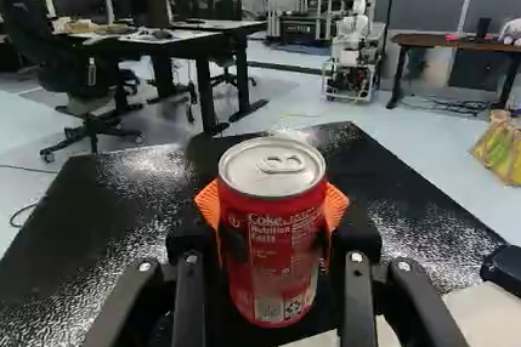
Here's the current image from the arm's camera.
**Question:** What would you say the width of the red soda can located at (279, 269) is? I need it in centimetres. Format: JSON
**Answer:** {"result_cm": 4.9}

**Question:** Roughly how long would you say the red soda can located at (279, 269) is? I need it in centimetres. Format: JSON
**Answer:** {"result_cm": 11.5}

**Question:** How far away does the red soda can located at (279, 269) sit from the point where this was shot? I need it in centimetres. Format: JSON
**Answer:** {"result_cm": 15.3}

